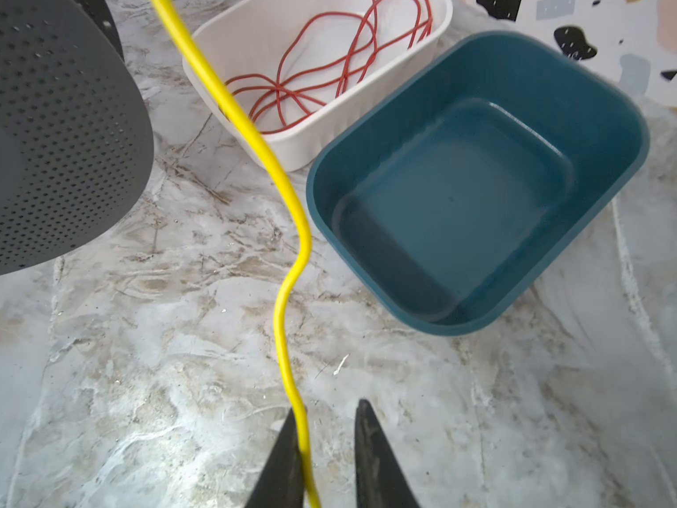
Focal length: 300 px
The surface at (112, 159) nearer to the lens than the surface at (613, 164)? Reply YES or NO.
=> YES
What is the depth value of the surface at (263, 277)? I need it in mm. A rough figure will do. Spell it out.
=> two hundred sixty-eight millimetres
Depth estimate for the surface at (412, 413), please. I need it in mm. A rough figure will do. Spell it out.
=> two hundred twenty-eight millimetres
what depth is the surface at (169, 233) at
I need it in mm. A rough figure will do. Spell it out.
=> two hundred eighty-seven millimetres
